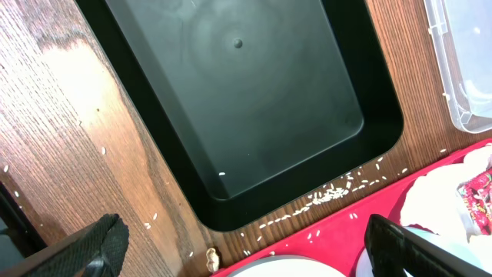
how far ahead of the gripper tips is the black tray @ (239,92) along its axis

5.8 inches

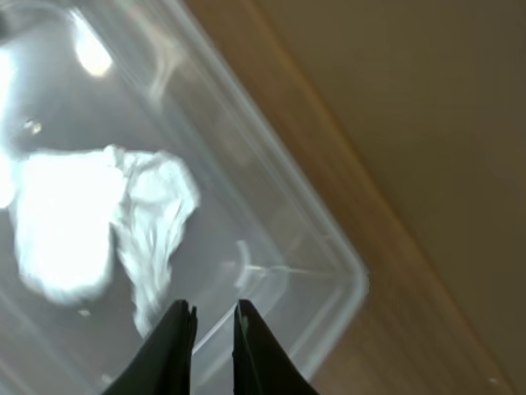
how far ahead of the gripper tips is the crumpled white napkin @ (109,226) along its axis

6.4 inches

